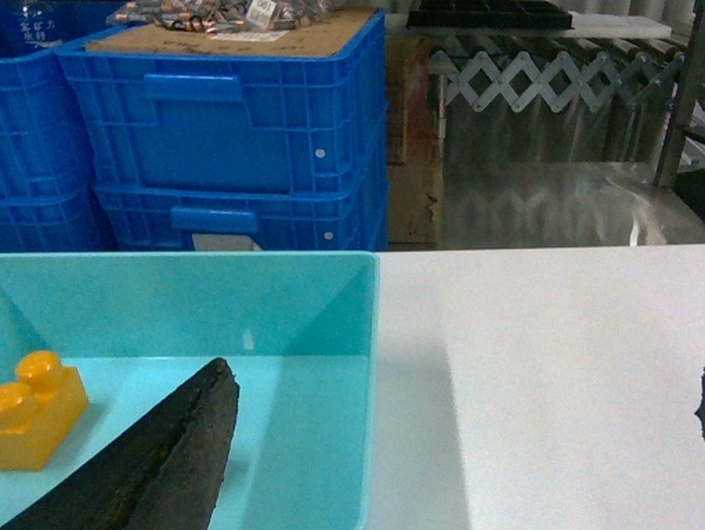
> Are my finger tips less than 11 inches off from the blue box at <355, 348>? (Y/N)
N
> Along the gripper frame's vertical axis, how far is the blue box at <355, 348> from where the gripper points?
down 9.7 inches
